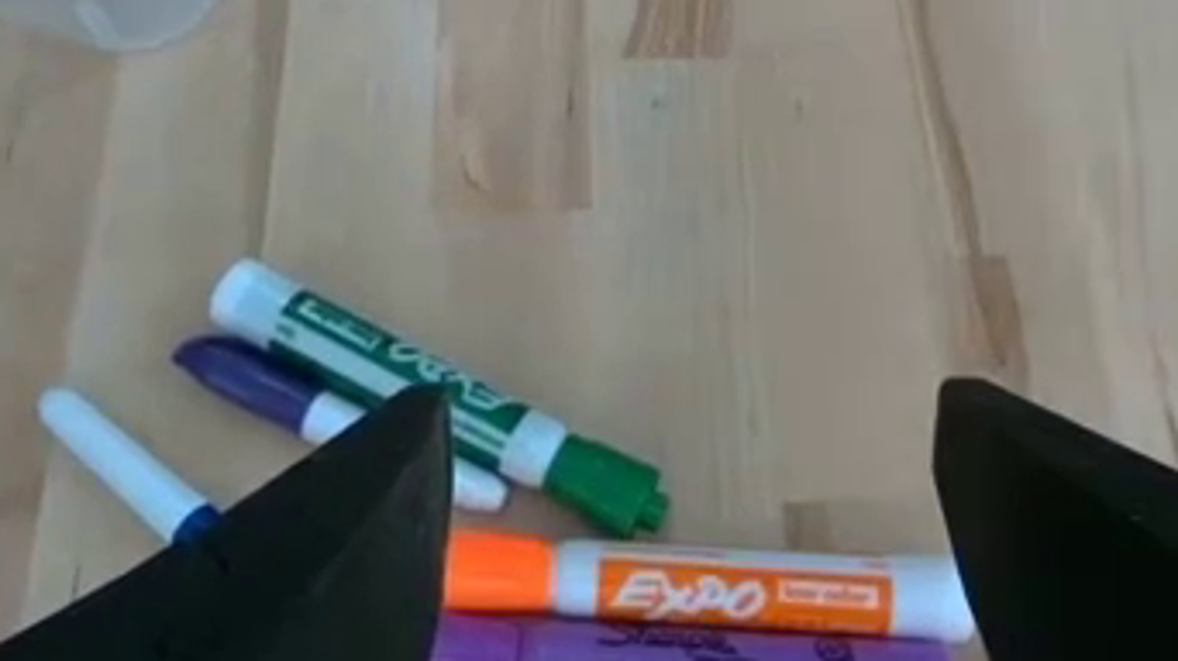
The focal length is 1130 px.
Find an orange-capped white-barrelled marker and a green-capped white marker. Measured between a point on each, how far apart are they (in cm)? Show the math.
Orange-capped white-barrelled marker: pixel (869, 597), depth ≈ 24.2 cm
Green-capped white marker: pixel (508, 435), depth ≈ 25.9 cm
Offset in the image plane ≈ 8.6 cm
Depth offset = 25.9 - 24.2 = 1.7 cm
Straight-line distance = sqrt(offset in the image plane^2 + depth offset^2) = sqrt(8.6^2 + 1.7^2) = 8.8 cm
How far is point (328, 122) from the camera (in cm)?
31.1
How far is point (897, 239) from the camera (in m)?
0.299
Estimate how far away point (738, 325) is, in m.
0.288
